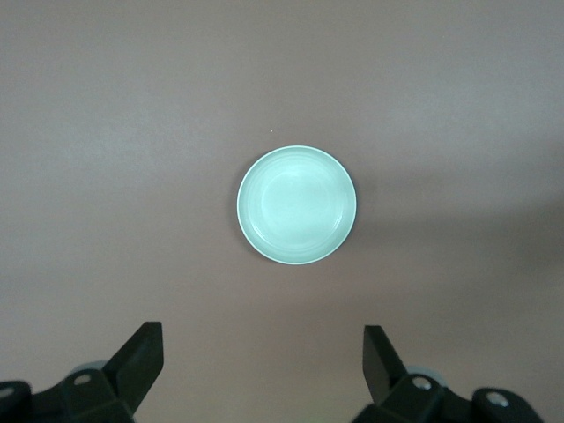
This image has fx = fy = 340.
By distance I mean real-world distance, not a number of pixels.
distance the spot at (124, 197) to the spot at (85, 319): 21.9 cm
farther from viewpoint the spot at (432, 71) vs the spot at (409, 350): The spot at (409, 350)
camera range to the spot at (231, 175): 53.1 cm
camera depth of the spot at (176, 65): 50.2 cm
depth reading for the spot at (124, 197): 53.3 cm
